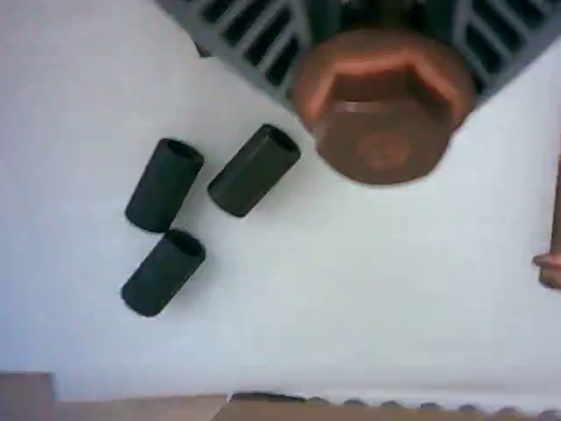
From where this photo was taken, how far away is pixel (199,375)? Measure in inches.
about 10.5in
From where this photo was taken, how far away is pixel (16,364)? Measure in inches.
about 9.7in
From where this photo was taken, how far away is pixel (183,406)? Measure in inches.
about 10.1in
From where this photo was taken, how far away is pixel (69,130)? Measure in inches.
about 10.1in
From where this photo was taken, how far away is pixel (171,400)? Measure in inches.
about 10.2in
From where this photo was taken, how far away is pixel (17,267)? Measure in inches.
about 10.3in
